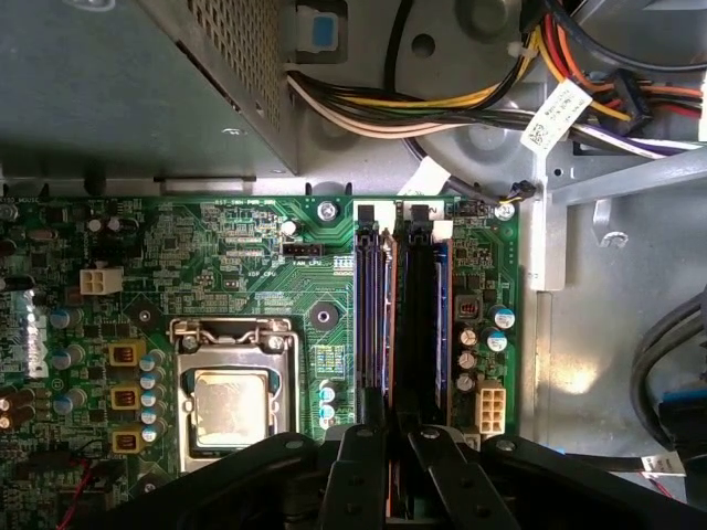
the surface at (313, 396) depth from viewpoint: 184 mm
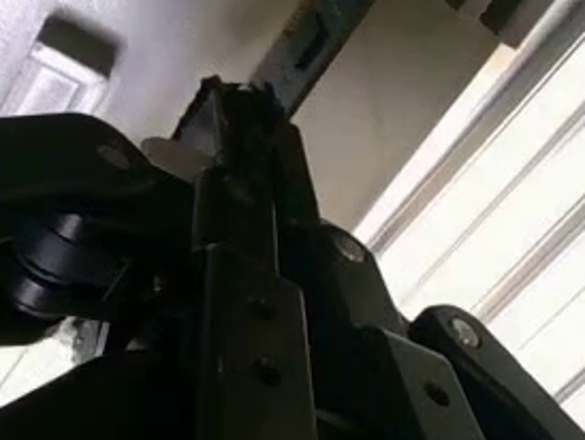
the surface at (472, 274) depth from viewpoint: 234 mm
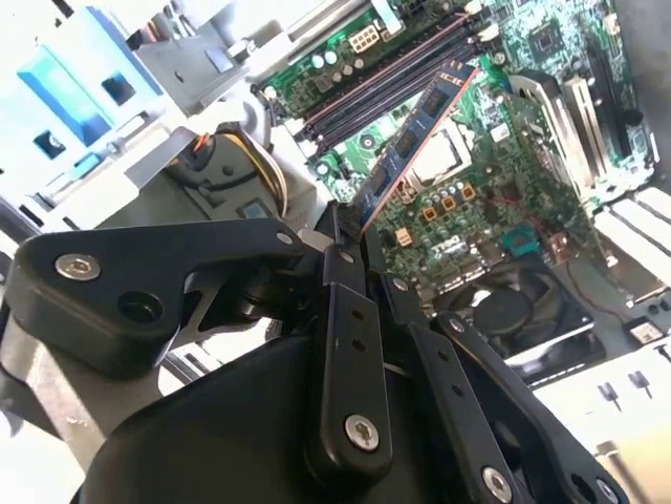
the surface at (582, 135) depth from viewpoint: 327 mm
